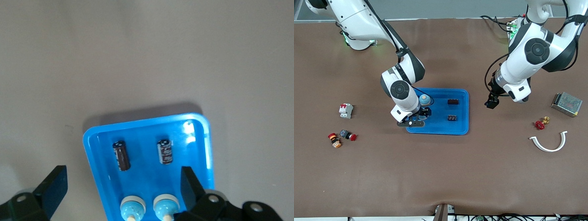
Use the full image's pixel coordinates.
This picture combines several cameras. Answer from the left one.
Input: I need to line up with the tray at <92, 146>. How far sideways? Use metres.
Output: 0.085 metres to the left
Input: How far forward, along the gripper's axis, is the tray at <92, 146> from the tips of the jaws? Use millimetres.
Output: 252 millimetres
